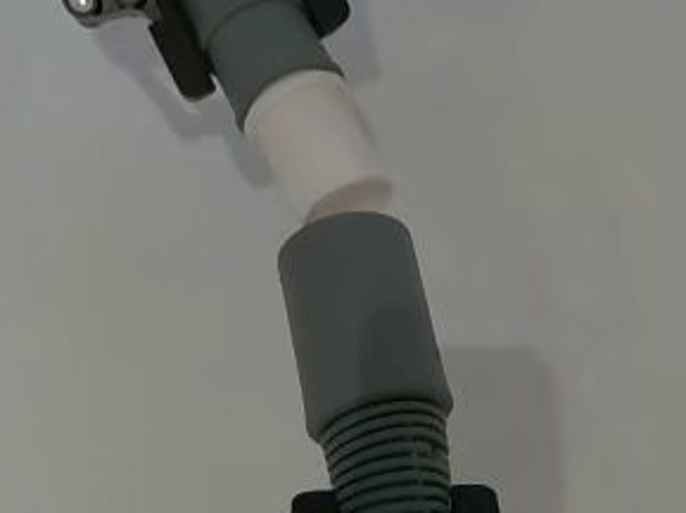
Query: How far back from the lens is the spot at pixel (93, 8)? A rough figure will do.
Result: 21 centimeters
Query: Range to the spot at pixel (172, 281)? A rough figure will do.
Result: 26 centimeters
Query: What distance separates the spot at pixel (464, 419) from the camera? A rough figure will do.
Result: 26 centimeters
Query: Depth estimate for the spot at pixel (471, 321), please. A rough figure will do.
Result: 28 centimeters
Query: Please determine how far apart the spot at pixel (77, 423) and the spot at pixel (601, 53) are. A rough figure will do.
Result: 24 centimeters
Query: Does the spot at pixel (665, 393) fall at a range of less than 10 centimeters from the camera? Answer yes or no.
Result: No
